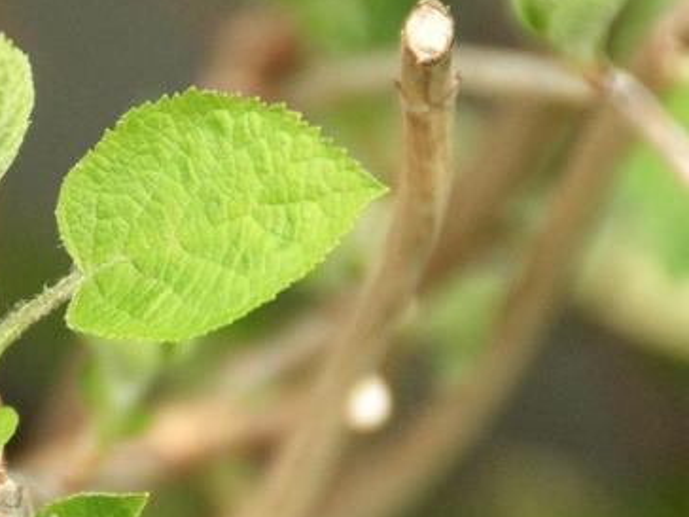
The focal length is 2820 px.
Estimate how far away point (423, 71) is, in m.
0.302
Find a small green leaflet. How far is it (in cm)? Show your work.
Location: (203, 214)
Edge pixels: (78, 264), (347, 154)
Size in pixels = sqrt((347 - 78)**2 + (264 - 154)**2) = 291 px
Real size ~ 3.0 cm
Distance from the camera = focal length * real size / size in pixels = 2820 * 3.0 / 291 = 29.1 cm
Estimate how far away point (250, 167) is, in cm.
29.0
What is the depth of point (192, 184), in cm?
29.2
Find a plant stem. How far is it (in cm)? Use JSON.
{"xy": [27, 317], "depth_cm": 29.8}
